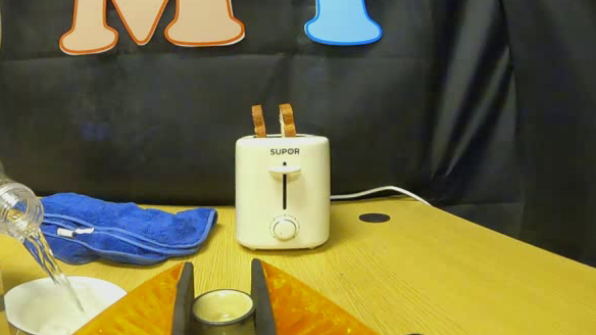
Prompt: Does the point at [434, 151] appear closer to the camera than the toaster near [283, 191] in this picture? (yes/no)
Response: No.

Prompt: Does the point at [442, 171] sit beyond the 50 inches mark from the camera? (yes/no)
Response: No.

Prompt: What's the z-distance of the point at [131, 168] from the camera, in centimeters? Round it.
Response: 64 centimeters.

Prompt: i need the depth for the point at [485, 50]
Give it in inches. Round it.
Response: 25 inches.

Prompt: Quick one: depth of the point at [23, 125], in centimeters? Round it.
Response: 55 centimeters.

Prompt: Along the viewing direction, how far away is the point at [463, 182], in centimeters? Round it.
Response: 73 centimeters.

